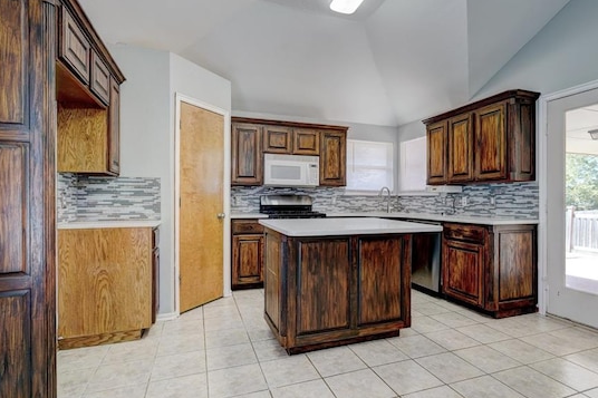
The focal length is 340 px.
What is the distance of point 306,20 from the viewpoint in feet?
12.8

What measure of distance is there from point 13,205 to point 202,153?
2061 millimetres

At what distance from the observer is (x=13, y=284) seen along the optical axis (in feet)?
5.55

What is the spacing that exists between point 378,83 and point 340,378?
13.5ft

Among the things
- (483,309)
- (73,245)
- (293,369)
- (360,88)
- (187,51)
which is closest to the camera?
(293,369)

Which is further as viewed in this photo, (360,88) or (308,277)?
(360,88)

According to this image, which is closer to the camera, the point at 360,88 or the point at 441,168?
the point at 441,168

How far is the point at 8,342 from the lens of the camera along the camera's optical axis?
66.2 inches

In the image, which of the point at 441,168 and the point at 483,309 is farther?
the point at 441,168

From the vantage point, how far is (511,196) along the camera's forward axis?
140 inches

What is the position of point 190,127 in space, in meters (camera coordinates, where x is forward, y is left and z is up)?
(3.51, 1.09, 0.72)

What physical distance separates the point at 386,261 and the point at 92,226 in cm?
228

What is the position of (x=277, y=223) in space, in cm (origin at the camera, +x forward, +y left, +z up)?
(263, 16, -19)

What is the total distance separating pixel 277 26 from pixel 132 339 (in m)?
3.49

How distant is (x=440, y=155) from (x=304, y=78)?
2.12 m

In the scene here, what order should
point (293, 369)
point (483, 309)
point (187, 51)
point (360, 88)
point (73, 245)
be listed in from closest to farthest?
point (293, 369) < point (73, 245) < point (483, 309) < point (187, 51) < point (360, 88)

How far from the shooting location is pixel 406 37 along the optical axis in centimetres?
388

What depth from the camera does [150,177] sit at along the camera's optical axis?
3243 millimetres

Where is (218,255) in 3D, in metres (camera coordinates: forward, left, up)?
(3.87, 0.90, -0.64)

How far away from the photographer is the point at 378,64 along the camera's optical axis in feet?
15.1

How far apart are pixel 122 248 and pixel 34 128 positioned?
1.26 metres

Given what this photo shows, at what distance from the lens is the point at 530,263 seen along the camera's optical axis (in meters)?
3.25

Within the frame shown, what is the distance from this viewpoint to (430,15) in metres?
3.45
